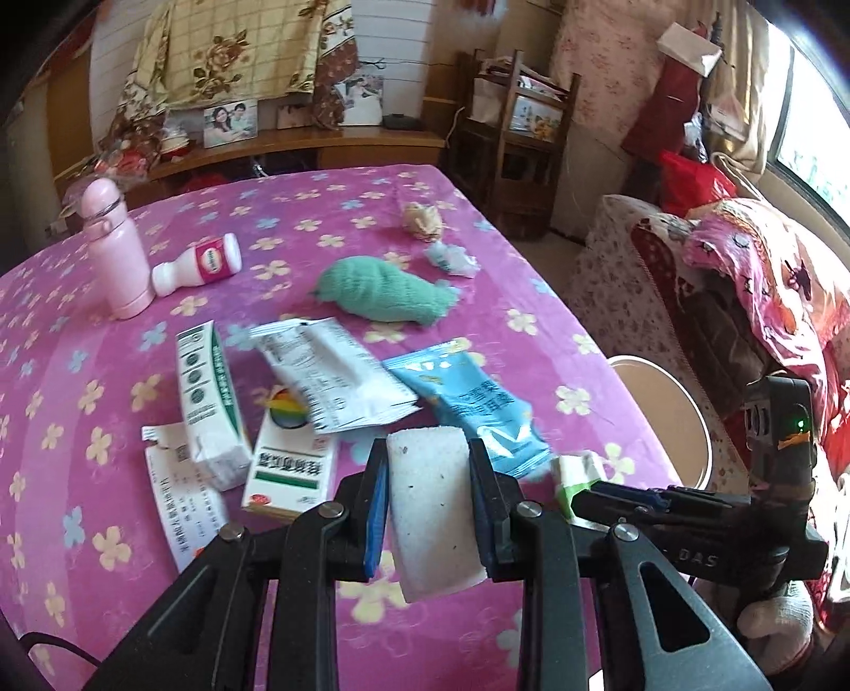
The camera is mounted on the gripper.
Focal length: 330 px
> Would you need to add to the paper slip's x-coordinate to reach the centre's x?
yes
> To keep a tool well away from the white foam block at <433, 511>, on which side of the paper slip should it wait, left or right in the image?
left
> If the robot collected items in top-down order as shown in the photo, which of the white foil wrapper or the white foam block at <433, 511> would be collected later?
the white foam block
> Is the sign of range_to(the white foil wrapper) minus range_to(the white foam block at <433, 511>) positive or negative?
positive
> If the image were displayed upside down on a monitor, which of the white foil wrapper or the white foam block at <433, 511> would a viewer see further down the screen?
the white foil wrapper
